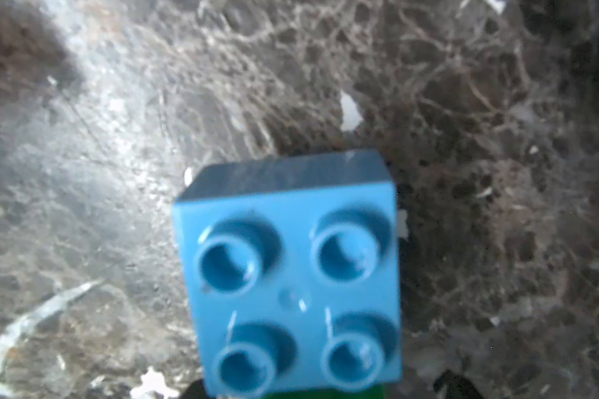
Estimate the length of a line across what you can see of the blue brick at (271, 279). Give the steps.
Real size ≈ 3.1 cm
Endpoints: (186, 288), (398, 266)
Apparent size = √((398 - 186)² + (288 - 266)²) = 213 px
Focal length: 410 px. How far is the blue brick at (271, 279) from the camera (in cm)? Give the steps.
Distance from the camera = focal length × real size / apparent size = 410 × 3.1 / 213 = 6.0 cm
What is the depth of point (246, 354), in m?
0.063
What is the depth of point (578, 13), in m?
0.087
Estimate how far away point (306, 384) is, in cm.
6.6
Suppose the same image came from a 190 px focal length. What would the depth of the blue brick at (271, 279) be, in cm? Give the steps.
Distance from the camera = focal length × real size / apparent size = 190 × 3.1 / 213 = 2.8 cm
